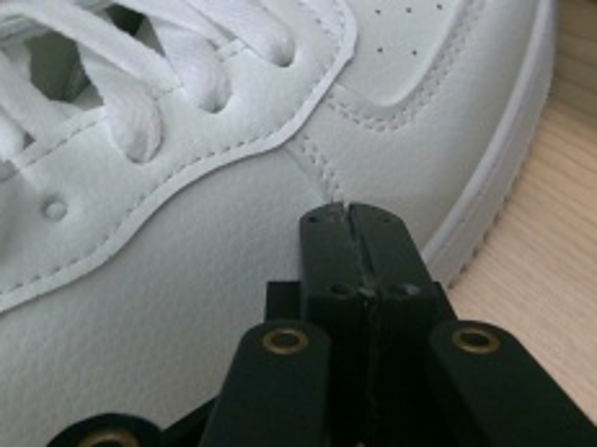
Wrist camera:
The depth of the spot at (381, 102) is 115 mm.
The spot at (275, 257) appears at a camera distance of 100 mm.
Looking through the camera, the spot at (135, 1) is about 118 mm away.
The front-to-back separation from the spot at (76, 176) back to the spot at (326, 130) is 21 mm.
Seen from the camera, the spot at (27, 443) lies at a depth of 79 mm.
